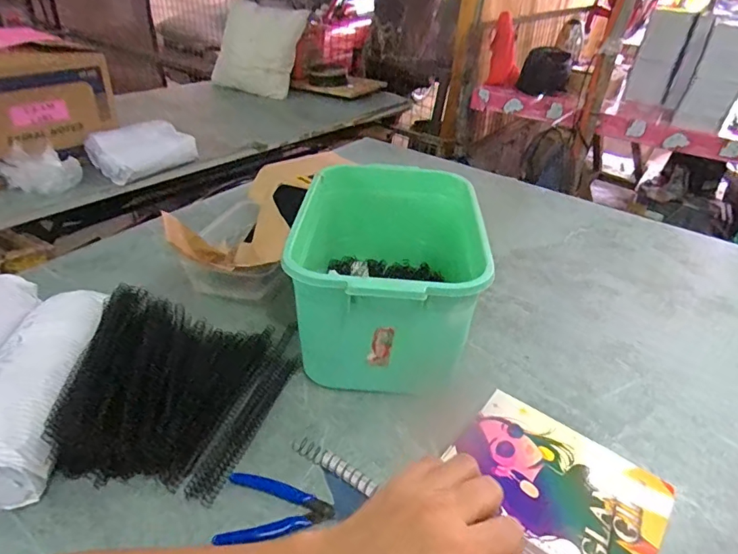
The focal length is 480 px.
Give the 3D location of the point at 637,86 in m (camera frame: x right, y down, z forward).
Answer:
(1.240, -0.882, 2.184)

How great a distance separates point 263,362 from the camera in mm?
661

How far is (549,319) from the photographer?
0.770 m

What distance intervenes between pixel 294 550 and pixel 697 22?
249.8 cm

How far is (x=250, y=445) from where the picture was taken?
555 mm

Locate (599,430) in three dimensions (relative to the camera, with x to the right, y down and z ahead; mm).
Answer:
(282, 188, 580)

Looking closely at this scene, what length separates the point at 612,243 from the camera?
38.67 inches

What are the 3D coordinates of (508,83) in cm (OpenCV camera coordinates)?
(66.6, -92.5, 227.9)

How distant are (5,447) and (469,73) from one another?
2.339m

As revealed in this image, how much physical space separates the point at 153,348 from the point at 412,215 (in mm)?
432

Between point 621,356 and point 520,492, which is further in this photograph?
point 621,356

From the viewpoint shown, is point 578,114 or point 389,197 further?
point 578,114

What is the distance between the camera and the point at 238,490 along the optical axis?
1.682 ft

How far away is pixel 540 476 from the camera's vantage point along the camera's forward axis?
1.566 feet

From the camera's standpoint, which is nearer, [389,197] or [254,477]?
[254,477]

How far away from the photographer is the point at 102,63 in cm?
154.9

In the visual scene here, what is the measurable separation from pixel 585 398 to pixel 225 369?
1.558 ft

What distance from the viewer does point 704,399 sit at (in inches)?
25.01

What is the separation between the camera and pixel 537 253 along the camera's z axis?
950mm

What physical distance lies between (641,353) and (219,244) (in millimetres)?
710

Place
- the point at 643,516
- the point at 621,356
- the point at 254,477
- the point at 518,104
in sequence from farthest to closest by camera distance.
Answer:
1. the point at 518,104
2. the point at 621,356
3. the point at 254,477
4. the point at 643,516

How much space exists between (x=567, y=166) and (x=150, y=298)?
6.152 feet

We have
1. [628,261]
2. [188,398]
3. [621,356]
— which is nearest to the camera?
[188,398]
